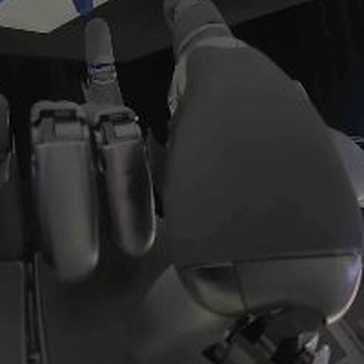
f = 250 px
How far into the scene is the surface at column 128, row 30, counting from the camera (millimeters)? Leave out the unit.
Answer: 361
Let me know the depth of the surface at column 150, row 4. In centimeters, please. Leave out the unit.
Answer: 28.3
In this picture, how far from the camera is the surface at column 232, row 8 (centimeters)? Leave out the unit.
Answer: 39.1
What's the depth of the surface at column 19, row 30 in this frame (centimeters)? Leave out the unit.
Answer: 22.6
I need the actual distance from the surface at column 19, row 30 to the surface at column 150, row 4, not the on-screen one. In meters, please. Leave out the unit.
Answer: 0.176
